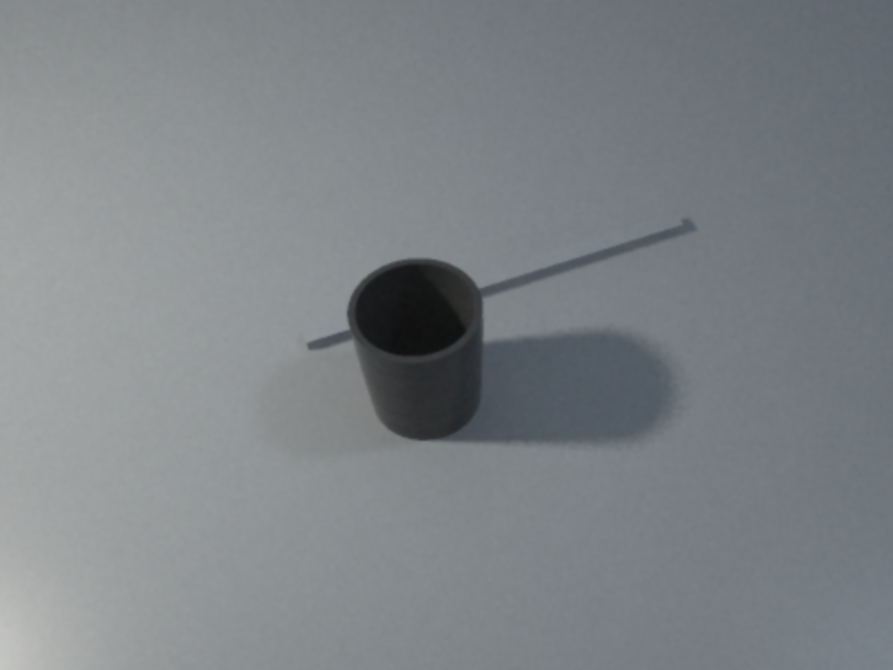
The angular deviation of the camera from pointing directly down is 38°.
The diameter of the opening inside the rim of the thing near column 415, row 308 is 5.1cm.
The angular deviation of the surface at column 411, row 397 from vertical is 2°.
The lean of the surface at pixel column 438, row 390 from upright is 1°.
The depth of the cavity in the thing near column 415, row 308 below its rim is 6.2cm.
